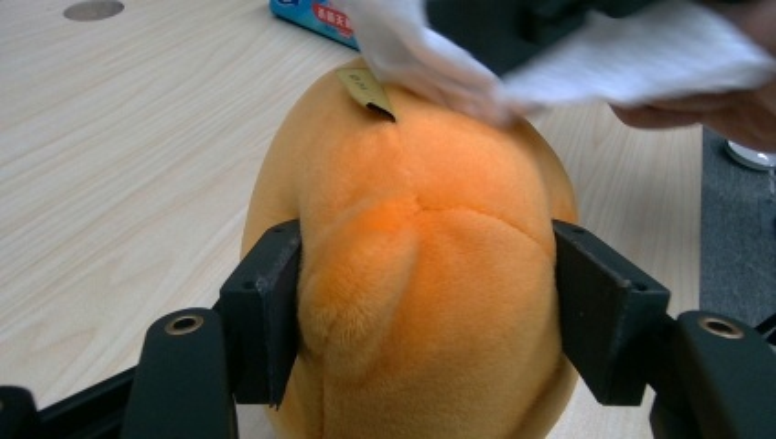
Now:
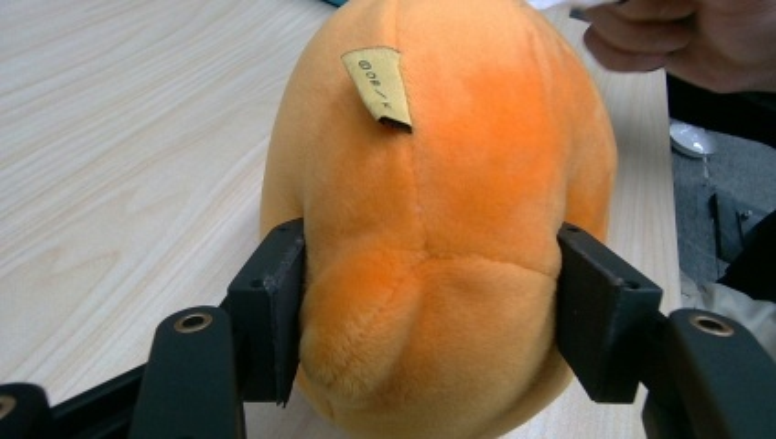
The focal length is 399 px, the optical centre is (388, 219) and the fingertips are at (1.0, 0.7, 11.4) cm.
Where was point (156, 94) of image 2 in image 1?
[156, 151]
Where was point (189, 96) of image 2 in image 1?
[187, 152]
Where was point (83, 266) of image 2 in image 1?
[60, 343]
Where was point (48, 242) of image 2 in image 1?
[33, 316]
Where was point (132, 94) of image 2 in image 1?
[134, 152]
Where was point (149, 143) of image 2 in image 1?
[142, 206]
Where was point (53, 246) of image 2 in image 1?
[37, 320]
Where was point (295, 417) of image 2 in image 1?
out of view
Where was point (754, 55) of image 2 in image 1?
out of view
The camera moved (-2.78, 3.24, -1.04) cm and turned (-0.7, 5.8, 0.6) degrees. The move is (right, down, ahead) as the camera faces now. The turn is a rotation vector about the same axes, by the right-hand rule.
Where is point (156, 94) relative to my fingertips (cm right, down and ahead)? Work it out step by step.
In image 1: (156, 151)
Lens distortion: small
With the camera's turn undone = (156, 151) rotated by (0.7, -5.8, -0.6) degrees = (97, 144)
Disparity in x = 97 − 156 = -59 px
Pixels from centre = 97 − 388 = -291 px
Depth = (focal length × move right − pixels from centre × move ahead) / disparity = (399 × (-2.78) − (-291) × (-1.04)) / (-59) = (-1109.22 − 302.64) / (-59) = -1411.86 / (-59) = 23.9 cm
Right of the camera ≈ -14.0 cm
Down from the camera ≈ -7.6 cm
From the fingertips = (right, down, depth) − fingertips = (-14.0, -7.6, 23.9) − (1.0, 0.7, 11.4) = (-15.0, -8.3, 12.5) cm
Is that point where the fingertips would close? no
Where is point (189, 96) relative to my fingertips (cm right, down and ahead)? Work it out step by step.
In image 1: (187, 152)
Lens distortion: small
With the camera's turn undone = (187, 152) rotated by (0.7, -5.8, -0.6) degrees = (132, 145)
Disparity in x = 132 − 189 = -57 px
Pixels from centre = 132 − 388 = -256 px
Depth = (focal length × move right − pixels from centre × move ahead) / disparity = (399 × (-2.78) − (-256) × (-1.04)) / (-57) = (-1109.22 − 266.24) / (-57) = -1375.46 / (-57) = 24.1 cm
Right of the camera ≈ -12.1 cm
Down from the camera ≈ -7.6 cm
From the fingertips = (right, down, depth) − fingertips = (-12.1, -7.6, 24.1) − (1.0, 0.7, 11.4) = (-13.1, -8.3, 12.7) cm
Is that point where the fingertips would close? no
